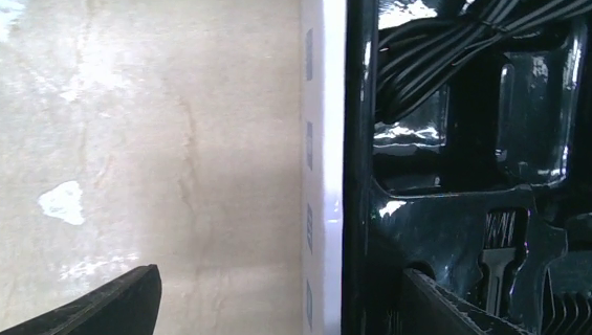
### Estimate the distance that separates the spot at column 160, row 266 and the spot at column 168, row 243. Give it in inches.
~0.4in.

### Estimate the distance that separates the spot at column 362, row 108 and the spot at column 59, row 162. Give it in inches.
~4.7in.

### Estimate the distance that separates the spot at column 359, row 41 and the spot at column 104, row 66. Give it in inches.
~3.9in.

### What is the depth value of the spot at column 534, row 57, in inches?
~6.1in.

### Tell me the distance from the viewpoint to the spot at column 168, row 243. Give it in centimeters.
~18.4cm.

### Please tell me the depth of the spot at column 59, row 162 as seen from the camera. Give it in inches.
~6.8in.

